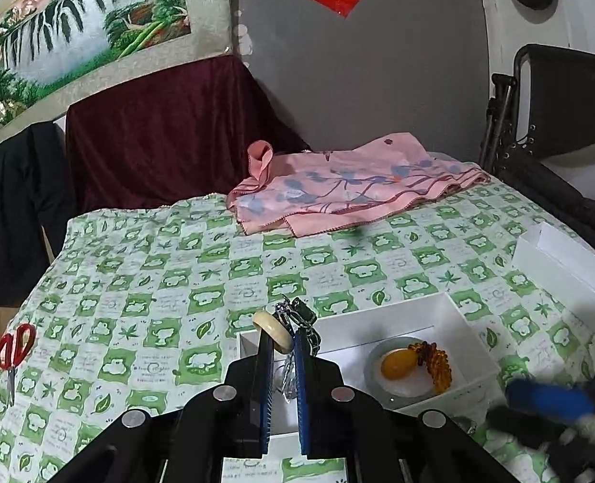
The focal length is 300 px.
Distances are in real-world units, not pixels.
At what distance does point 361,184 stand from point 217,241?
0.861 ft

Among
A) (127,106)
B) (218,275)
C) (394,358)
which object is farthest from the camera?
(127,106)

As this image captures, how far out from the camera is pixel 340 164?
0.680 m

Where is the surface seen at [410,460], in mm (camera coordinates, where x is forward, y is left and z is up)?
(59, -31, -57)

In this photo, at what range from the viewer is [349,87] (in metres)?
0.710

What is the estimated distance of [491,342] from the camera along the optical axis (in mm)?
226

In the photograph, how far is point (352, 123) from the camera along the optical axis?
0.762m

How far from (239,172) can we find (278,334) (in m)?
0.502

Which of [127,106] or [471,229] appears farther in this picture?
[127,106]

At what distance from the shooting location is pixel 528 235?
30.9cm

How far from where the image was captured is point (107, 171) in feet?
1.749

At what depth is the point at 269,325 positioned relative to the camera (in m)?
0.111

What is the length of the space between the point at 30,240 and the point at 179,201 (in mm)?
523

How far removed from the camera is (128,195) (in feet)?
1.849

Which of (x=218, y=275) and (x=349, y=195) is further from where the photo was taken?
(x=349, y=195)

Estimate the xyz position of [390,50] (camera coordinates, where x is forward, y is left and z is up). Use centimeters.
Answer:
(65.9, -25.8, 53.0)

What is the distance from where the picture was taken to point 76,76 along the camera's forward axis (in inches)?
21.31

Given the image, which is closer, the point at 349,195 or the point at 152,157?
the point at 349,195

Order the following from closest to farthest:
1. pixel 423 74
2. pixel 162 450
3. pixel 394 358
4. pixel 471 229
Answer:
1. pixel 162 450
2. pixel 394 358
3. pixel 471 229
4. pixel 423 74

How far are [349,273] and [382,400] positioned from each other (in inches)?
6.59

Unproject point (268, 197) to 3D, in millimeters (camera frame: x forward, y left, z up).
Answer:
(505, 49, 75)

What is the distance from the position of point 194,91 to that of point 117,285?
1.248 feet

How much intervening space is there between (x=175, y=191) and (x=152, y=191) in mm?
52
